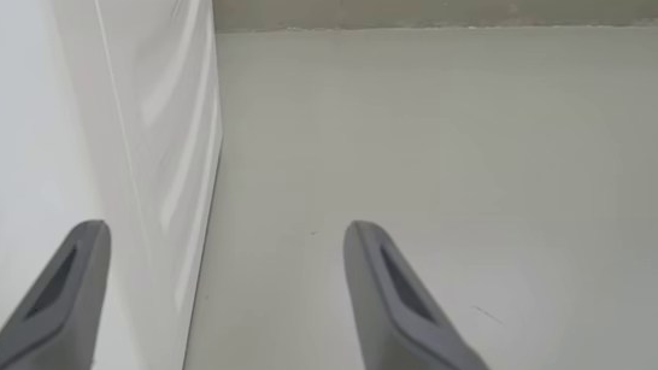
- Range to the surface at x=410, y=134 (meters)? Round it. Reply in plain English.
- The z-distance from the camera to the surface at x=410, y=134 is 0.80 m.
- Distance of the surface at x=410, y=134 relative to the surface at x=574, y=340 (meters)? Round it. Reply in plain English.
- The vector from the surface at x=574, y=340 to the surface at x=410, y=134 has a length of 0.33 m.
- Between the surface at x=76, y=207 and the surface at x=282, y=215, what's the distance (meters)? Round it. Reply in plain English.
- Taking depth into account, the surface at x=76, y=207 and the surface at x=282, y=215 are 0.40 m apart.
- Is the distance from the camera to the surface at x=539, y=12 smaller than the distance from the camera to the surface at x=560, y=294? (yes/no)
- no
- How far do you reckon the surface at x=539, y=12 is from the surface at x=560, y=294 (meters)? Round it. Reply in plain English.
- Measured point to point, the surface at x=539, y=12 and the surface at x=560, y=294 are 0.58 m apart.
